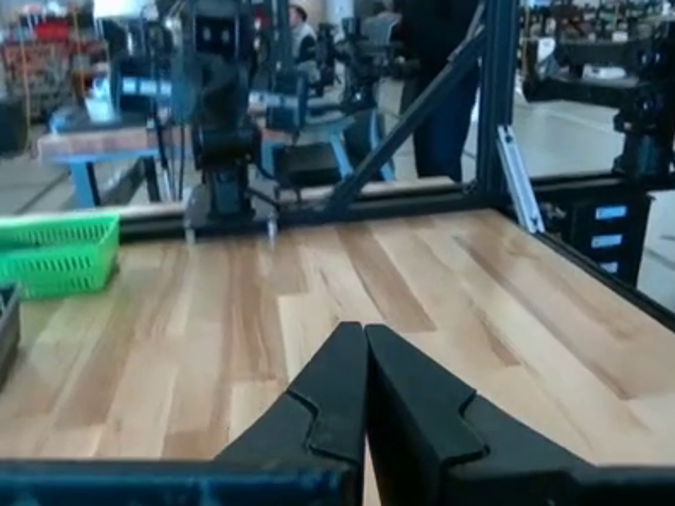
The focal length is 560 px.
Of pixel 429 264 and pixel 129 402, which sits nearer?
pixel 129 402

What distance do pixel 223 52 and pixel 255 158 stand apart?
189mm

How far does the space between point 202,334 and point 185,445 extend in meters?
0.15

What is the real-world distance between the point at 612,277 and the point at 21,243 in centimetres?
62.9

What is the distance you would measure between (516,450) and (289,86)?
545 millimetres

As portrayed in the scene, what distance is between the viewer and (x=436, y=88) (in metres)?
0.72

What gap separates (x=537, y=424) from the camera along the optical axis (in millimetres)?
363

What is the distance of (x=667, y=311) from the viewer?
49.1cm

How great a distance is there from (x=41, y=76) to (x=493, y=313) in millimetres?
4927

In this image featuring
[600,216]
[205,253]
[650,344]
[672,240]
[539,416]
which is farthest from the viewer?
[672,240]

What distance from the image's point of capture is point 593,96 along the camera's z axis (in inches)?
31.38

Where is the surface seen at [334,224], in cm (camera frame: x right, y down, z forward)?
(-0.6, -3.8, 76.3)

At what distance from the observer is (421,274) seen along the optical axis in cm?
59.5

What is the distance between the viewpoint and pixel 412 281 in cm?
58.2

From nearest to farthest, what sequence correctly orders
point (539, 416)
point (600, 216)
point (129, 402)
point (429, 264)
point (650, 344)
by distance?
point (539, 416) < point (129, 402) < point (650, 344) < point (429, 264) < point (600, 216)

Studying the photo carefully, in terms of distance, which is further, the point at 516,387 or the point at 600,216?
the point at 600,216

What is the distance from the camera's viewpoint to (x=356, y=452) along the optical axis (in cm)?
6.1

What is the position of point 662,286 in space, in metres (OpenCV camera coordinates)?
(1.504, 0.156, 2.614)

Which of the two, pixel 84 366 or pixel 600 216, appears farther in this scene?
pixel 600 216

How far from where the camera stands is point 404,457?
2.93 inches

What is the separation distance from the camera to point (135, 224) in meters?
0.75

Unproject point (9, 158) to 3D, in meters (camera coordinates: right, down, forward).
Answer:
(-3.020, -0.872, 4.952)

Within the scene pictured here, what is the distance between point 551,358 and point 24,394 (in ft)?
1.34
